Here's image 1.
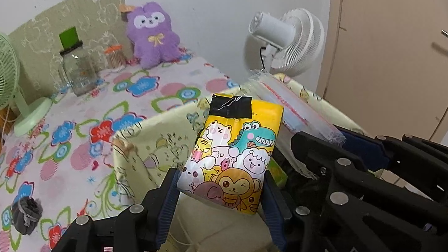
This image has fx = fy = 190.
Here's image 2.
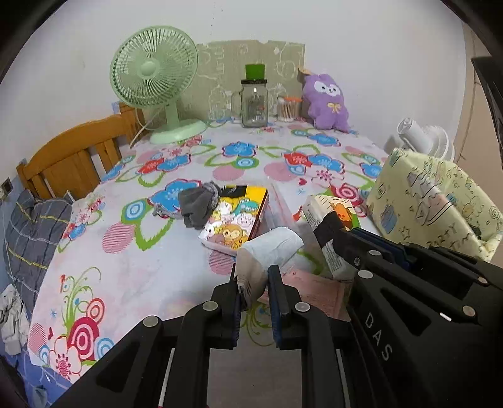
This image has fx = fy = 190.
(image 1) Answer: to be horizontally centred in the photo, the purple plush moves right.
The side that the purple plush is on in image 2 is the right.
